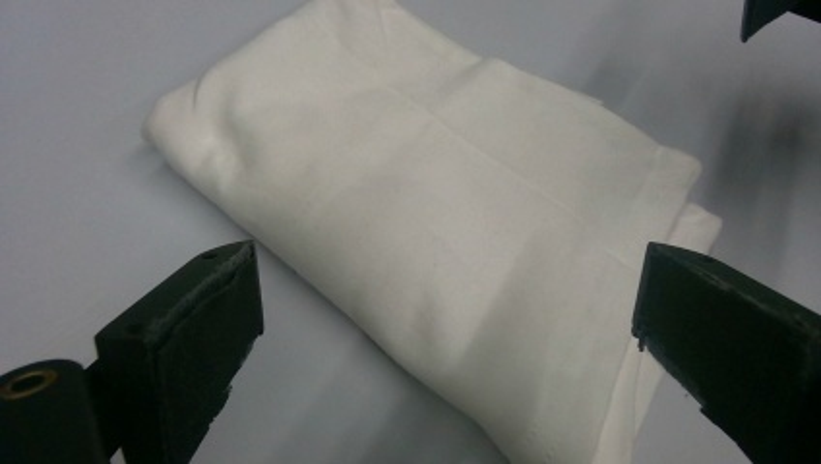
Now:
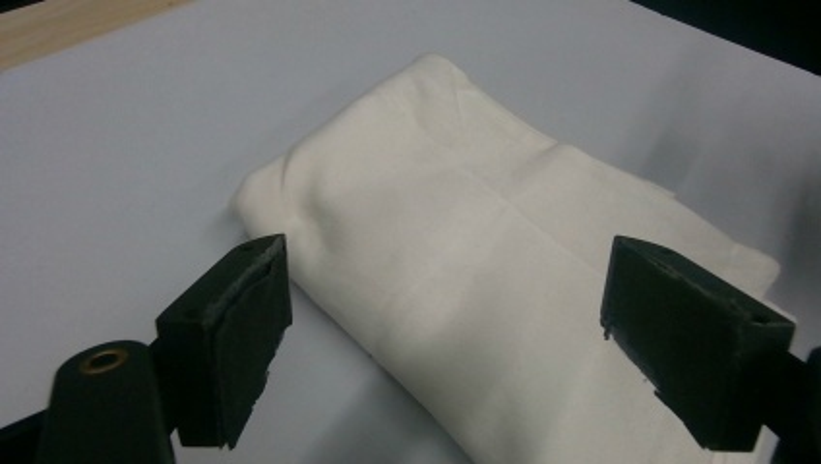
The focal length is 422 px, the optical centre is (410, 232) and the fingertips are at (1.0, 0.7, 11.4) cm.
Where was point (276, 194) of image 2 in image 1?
[188, 115]
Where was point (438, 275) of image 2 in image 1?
[357, 184]
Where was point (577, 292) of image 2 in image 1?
[503, 198]
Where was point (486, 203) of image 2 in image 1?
[412, 119]
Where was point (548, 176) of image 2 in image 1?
[475, 90]
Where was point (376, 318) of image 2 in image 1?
[293, 227]
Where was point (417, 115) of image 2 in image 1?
[340, 35]
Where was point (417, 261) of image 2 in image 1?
[335, 172]
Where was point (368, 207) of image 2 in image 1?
[286, 123]
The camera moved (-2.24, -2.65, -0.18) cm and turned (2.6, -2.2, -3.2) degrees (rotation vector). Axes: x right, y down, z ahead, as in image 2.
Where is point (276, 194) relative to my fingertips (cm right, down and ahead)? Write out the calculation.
Same point in image 1: (188, 115)
Lens distortion: small
Without the rotation = (188, 115) rotated by (-2.6, 2.2, 3.2) degrees = (217, 126)
Parallax in y = 126 − 194 = -68 px
Pixels from centre = 126 − 232 = -106 px
Depth = (focal length × move down − pixels from centre × move ahead) / parallax = (422 × (-2.65) − (-106) × (-0.18)) / (-68) = (-1118.3 − 19.08) / (-68) = -1137.38 / (-68) = 16.7 cm
Right of the camera = (x − centre x) × depth / focal length = (276 − 410) × 16.7 / 422 = -5.3 cm
Down from the camera = (y − centre y) × depth / focal length = (194 − 232) × 16.7 / 422 = -1.5 cm
Offset = (right, down, depth) − fingertips = (-5.3, -1.5, 16.7) − (1.0, 0.7, 11.4) = (-6.3, -2.2, 5.3) cm
If I closed now, would that point be between the fingertips? no
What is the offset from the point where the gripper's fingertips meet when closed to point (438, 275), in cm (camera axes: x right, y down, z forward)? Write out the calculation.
Same point in image 1: (357, 184)
Lens distortion: small
Without the rotation = (357, 184) rotated by (-2.6, 2.2, 3.2) degrees = (376, 201)
Parallax in y = 201 − 275 = -74 px
Pixels from centre = 201 − 232 = -31 px
Depth = (focal length × move down − pixels from centre × move ahead) / parallax = (422 × (-2.65) − (-31) × (-0.18)) / (-74) = (-1118.3 − 5.58) / (-74) = -1123.88 / (-74) = 15.2 cm
Right of the camera = (x − centre x) × depth / focal length = (438 − 410) × 15.2 / 422 = 1.0 cm
Down from the camera = (y − centre y) × depth / focal length = (275 − 232) × 15.2 / 422 = 1.5 cm
Offset = (right, down, depth) − fingertips = (1.0, 1.5, 15.2) − (1.0, 0.7, 11.4) = (0.0, 0.8, 3.8) cm
If I closed now, would that point be between the fingertips? no
